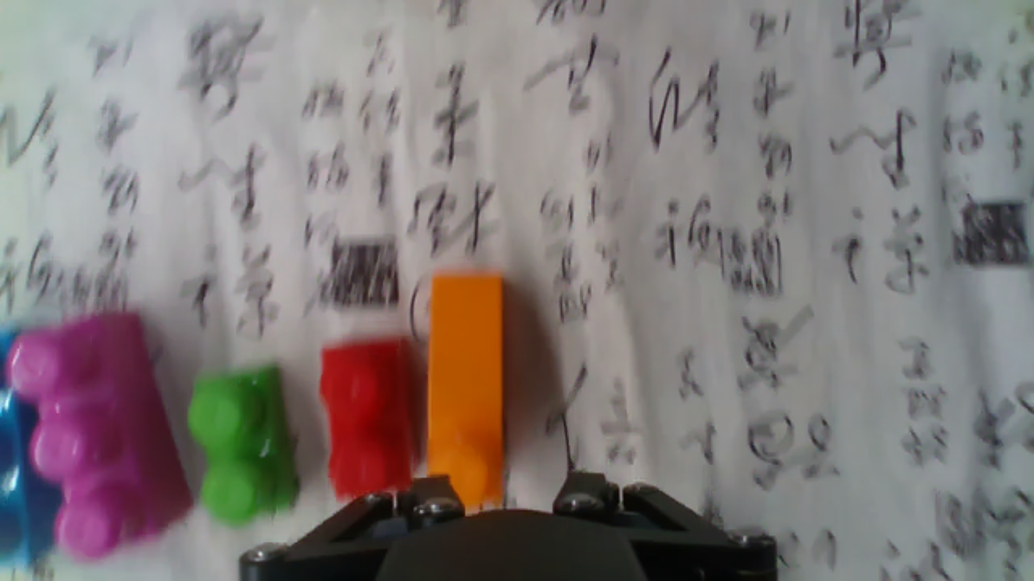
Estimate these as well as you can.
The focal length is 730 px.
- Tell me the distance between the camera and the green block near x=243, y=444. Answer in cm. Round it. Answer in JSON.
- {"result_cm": 31}
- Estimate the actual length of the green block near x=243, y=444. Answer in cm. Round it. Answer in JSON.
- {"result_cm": 6}
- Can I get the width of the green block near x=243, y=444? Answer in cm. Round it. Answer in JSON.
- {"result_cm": 3}
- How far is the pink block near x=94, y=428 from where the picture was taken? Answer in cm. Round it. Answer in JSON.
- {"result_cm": 29}
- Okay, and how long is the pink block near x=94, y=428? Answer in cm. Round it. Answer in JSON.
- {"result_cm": 9}
